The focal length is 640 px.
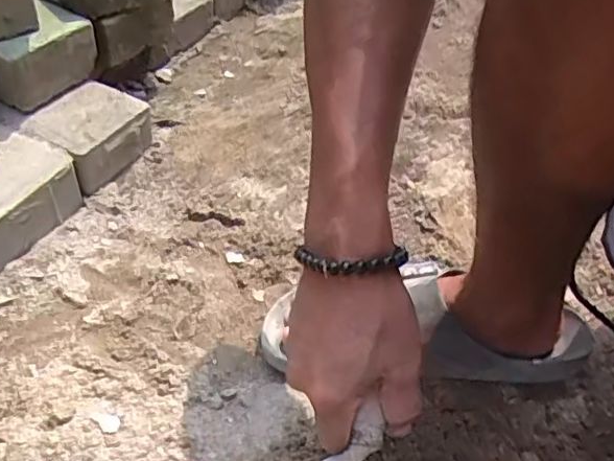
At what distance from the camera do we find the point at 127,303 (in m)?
0.55

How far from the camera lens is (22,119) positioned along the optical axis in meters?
0.60

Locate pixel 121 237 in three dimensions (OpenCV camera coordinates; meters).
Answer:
(-0.174, 0.007, 0.588)

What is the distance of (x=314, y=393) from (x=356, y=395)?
2.4cm

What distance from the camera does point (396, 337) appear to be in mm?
347

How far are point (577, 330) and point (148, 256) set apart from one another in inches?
14.92

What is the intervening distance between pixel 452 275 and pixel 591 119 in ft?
0.83

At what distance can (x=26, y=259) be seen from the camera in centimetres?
55.7

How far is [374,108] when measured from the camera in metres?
0.35

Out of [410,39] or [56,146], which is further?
[56,146]

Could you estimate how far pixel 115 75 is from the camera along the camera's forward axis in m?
0.72

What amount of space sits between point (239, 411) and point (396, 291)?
204 millimetres

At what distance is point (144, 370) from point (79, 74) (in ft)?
1.12

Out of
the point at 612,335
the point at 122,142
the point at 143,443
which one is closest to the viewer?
the point at 143,443

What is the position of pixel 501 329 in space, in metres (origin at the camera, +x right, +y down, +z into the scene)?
(0.146, 0.075, 0.486)

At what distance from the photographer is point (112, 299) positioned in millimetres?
550

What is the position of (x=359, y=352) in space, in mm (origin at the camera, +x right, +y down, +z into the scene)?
(28, 66, 342)

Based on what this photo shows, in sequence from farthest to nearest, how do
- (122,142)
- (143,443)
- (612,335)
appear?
(122,142), (612,335), (143,443)

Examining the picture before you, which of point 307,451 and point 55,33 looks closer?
point 307,451

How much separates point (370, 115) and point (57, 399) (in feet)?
1.04

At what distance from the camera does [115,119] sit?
0.62 metres

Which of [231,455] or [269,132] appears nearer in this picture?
[231,455]

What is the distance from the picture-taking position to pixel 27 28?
1.933ft
